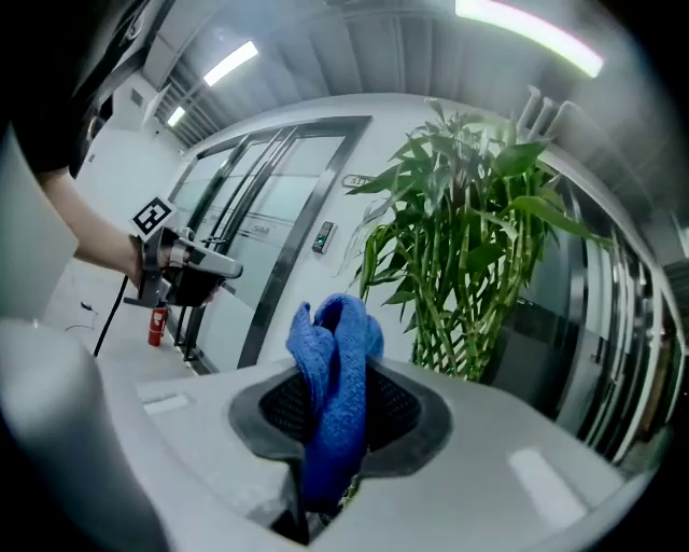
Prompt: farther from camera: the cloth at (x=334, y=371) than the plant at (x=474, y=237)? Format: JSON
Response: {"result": false}

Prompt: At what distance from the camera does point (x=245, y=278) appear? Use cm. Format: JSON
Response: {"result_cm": 111.1}

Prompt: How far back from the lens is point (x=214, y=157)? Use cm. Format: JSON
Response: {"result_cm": 200.0}

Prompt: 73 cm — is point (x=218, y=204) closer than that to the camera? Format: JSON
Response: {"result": false}

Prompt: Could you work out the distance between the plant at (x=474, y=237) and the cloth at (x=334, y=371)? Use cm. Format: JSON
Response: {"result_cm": 36.0}

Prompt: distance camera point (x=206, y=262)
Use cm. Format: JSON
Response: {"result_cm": 18.4}

